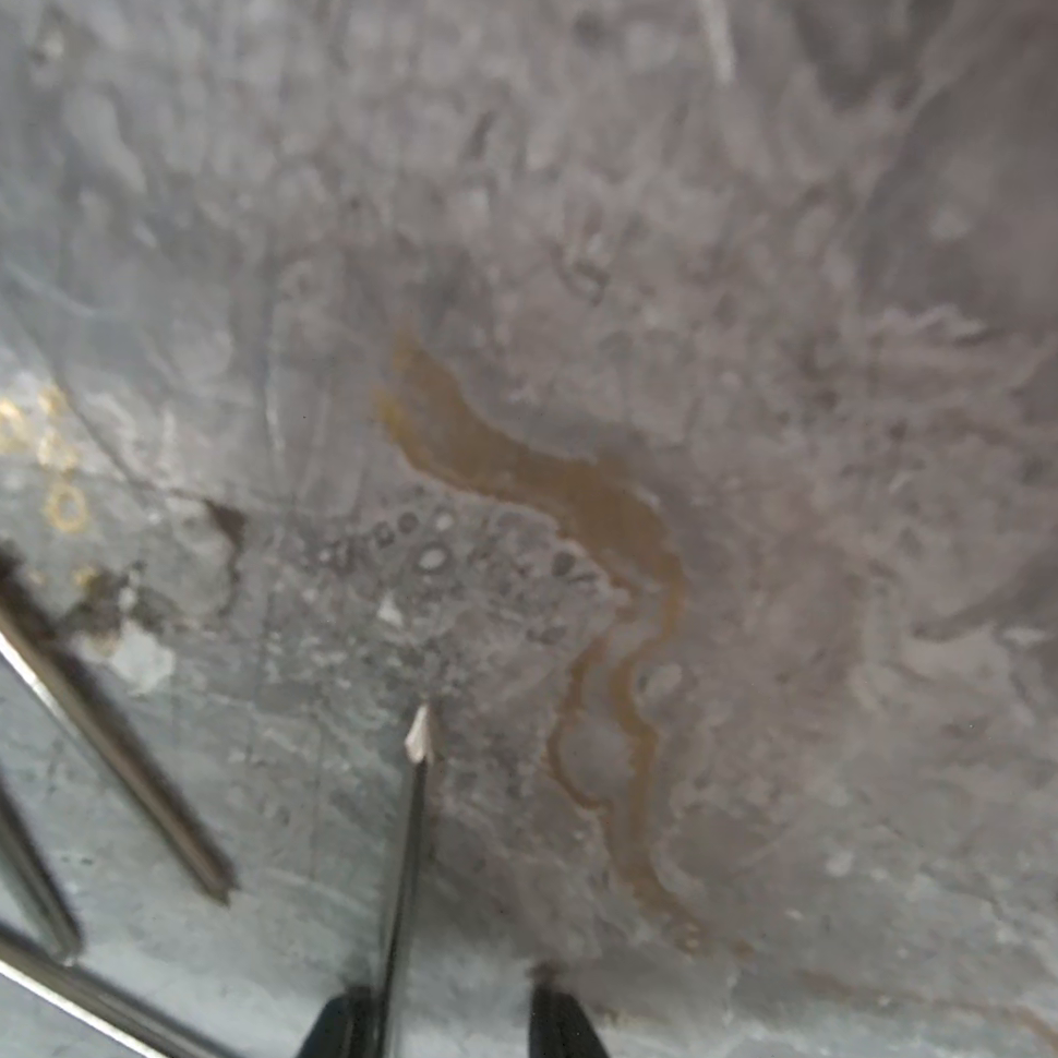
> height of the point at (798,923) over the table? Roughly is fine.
Around 0.00 m
